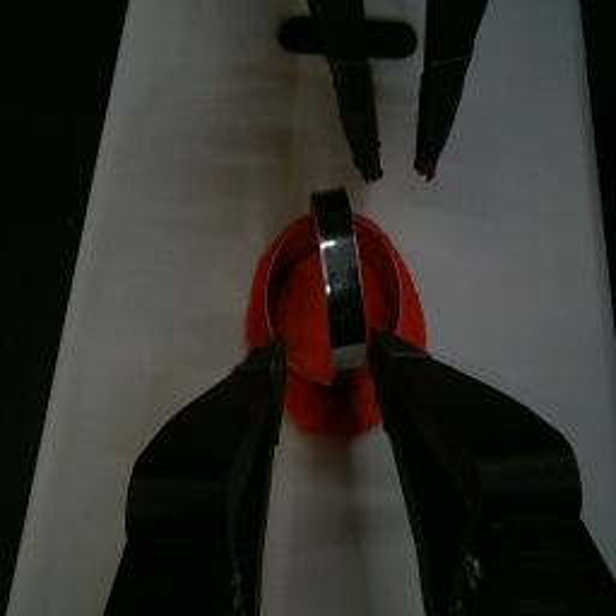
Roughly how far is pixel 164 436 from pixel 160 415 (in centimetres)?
11.1

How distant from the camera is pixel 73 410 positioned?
182mm

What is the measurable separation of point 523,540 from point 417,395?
35mm

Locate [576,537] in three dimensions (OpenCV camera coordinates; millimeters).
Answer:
(49, 31, 68)

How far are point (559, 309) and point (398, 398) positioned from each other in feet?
0.424

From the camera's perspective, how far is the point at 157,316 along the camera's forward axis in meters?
0.192

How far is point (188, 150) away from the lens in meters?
0.217

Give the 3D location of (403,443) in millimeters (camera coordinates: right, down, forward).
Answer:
(30, 32, 117)

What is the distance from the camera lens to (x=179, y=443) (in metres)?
0.079

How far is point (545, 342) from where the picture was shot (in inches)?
7.36

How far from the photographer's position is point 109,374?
186 mm

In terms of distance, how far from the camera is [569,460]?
0.071 metres

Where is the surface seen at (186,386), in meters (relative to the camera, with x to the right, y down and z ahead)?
(-0.059, 0.029, 0.185)

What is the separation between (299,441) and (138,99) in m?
0.177

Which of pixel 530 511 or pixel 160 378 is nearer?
pixel 530 511

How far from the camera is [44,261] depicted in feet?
0.657

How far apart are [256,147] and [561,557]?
19.8cm

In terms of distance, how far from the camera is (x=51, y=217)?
8.14 inches

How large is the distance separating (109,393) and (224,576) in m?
0.142

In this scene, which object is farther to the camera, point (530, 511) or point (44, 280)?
point (44, 280)
